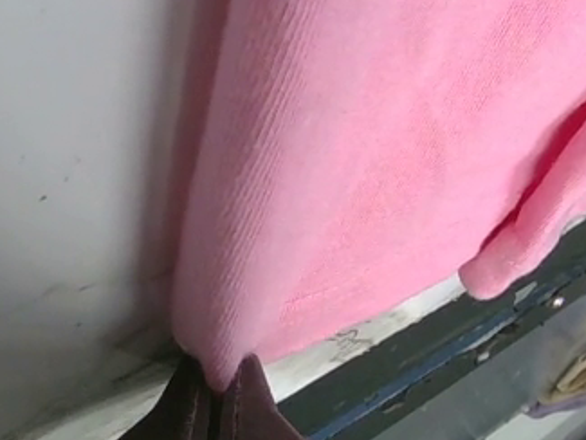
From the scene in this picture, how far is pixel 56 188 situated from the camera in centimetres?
8.5

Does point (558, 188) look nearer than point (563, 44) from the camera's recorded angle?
No

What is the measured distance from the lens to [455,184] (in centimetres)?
16.2

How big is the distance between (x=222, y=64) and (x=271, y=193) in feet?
0.069

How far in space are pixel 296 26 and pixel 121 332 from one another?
64 millimetres

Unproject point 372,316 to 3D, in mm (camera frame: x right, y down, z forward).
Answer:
(21, 26, 188)

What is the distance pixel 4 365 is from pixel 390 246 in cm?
9.2

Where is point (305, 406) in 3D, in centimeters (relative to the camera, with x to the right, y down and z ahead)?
(0.4, 6.3, 23.6)

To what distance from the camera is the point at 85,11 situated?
0.231 ft

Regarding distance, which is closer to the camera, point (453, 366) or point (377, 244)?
point (377, 244)

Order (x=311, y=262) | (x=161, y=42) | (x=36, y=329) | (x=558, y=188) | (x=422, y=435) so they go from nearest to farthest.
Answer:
(x=161, y=42), (x=36, y=329), (x=311, y=262), (x=558, y=188), (x=422, y=435)

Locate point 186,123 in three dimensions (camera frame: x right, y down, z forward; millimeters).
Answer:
(-14, -12, 92)

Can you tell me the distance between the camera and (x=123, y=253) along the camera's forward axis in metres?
0.104

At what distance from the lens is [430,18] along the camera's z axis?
10.7cm

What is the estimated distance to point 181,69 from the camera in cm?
8.5

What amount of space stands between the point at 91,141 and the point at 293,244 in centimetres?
4.0

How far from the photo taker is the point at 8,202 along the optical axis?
8.1 centimetres

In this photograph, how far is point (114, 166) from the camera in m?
0.089

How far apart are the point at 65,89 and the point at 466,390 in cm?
39.1

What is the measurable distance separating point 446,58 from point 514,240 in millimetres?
92

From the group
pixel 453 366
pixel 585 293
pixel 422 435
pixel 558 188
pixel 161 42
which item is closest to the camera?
pixel 161 42

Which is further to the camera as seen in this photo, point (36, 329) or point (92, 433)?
point (92, 433)

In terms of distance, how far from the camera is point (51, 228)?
8.9 cm
